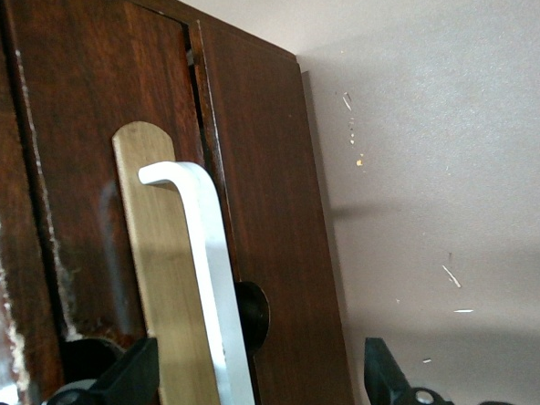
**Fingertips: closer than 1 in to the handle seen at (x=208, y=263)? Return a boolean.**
false

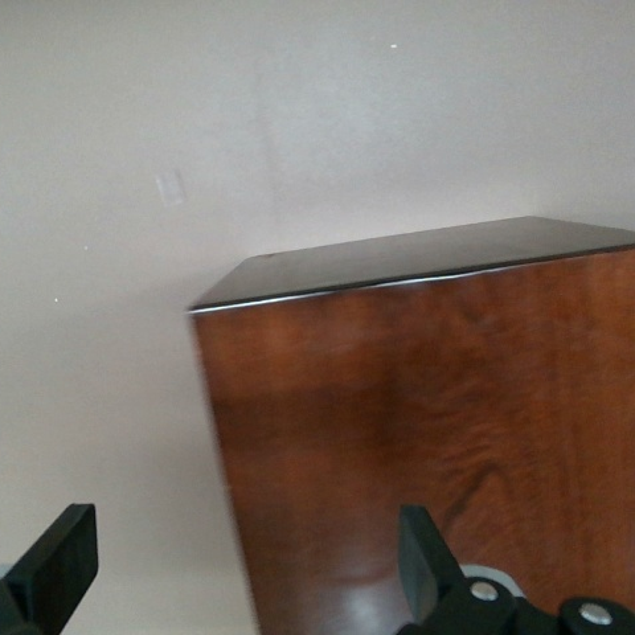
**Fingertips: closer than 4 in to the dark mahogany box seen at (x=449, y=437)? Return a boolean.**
false

